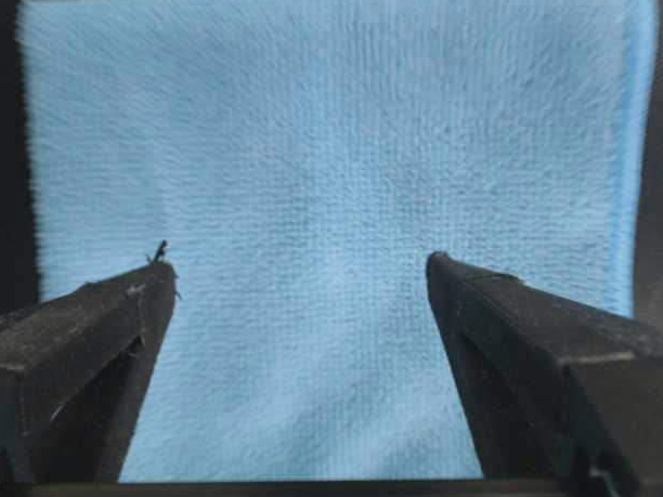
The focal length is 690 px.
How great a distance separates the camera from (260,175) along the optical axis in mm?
182

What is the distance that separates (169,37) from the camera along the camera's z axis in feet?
0.574

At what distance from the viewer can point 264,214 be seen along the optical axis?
0.601 ft

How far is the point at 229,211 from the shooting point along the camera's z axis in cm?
18.3

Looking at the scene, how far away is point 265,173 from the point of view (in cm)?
18.1

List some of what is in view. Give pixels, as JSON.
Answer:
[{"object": "light-blue square microfibre towel", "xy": [328, 205]}]

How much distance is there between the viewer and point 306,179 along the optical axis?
0.596 feet

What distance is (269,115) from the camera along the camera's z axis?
17.9cm

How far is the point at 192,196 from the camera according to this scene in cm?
18.2
